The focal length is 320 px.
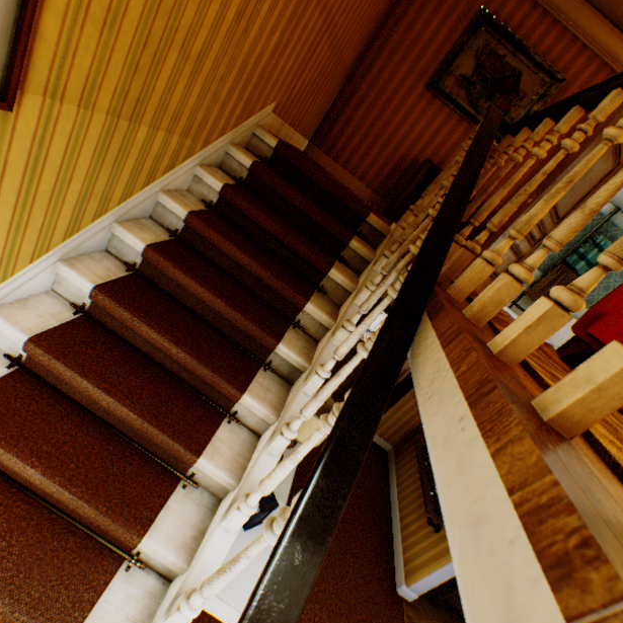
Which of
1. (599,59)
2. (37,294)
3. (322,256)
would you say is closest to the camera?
(37,294)

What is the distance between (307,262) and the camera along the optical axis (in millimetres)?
2675

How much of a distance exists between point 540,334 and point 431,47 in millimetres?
4929

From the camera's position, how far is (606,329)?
2556 millimetres

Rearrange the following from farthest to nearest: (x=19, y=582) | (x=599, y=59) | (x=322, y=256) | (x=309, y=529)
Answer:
(x=599, y=59)
(x=322, y=256)
(x=19, y=582)
(x=309, y=529)

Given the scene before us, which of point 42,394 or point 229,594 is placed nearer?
point 42,394

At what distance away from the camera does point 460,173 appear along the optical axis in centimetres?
204

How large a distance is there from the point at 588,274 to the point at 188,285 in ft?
6.54

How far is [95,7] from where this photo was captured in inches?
47.0

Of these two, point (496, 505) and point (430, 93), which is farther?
point (430, 93)

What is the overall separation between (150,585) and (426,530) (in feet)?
13.7

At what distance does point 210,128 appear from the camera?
237 cm

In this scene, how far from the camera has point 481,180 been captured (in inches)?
107

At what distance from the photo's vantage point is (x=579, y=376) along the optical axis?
760mm

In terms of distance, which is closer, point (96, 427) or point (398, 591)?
point (96, 427)

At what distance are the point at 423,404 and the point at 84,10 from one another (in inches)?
71.4

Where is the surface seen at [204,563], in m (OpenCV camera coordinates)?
(-0.51, 1.20, 1.53)

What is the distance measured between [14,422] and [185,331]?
90 cm

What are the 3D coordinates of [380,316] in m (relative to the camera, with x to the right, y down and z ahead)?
(2.38, 0.18, 11.27)

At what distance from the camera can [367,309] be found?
2.18 metres

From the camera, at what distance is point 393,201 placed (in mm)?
4621

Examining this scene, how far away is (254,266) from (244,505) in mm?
1503

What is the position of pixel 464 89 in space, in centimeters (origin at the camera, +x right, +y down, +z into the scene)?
(205, -298, 441)
